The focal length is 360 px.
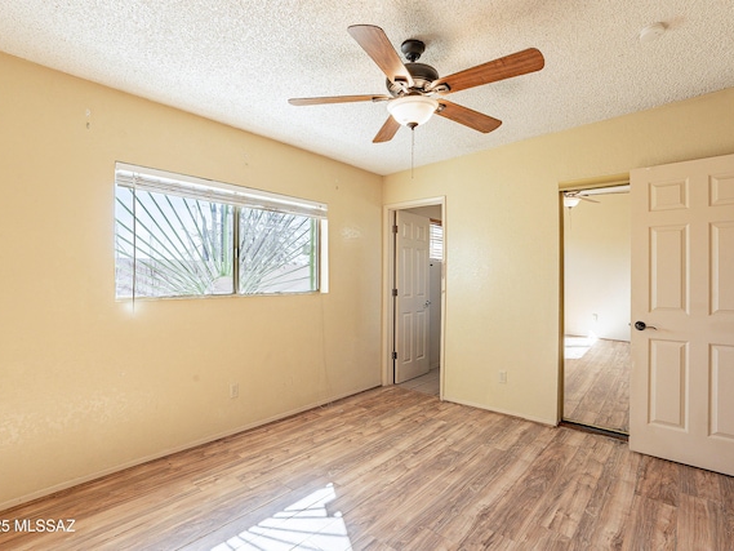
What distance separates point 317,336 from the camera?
149 inches

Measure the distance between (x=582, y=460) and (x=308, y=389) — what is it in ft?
7.98

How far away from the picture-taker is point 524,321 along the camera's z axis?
3392 mm

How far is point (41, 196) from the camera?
2219 mm

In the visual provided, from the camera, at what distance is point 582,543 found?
1772mm

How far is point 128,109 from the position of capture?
2552 mm

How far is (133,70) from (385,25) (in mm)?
1602

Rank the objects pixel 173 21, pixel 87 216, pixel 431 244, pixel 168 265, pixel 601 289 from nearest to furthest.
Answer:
1. pixel 173 21
2. pixel 87 216
3. pixel 168 265
4. pixel 601 289
5. pixel 431 244

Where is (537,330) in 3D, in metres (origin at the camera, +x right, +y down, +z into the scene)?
(1.59, 0.52, 3.31)

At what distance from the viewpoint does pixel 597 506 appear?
2065 millimetres

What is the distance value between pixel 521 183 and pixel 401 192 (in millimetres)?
1445

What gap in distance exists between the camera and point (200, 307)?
9.57 ft

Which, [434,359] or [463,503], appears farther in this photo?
[434,359]

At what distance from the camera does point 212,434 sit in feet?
9.75

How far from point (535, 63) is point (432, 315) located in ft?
13.6

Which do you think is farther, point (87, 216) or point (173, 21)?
point (87, 216)

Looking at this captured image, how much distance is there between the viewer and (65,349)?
229 cm

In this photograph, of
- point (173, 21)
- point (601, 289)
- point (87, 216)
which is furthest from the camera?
point (601, 289)

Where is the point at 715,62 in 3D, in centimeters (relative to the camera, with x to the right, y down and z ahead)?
(208, -127, 209)

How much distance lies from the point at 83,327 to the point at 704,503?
3958mm

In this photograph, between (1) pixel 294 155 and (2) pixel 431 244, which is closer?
(1) pixel 294 155

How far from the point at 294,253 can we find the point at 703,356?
136 inches

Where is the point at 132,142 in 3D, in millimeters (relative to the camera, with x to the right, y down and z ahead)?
(-1654, -937, 2573)
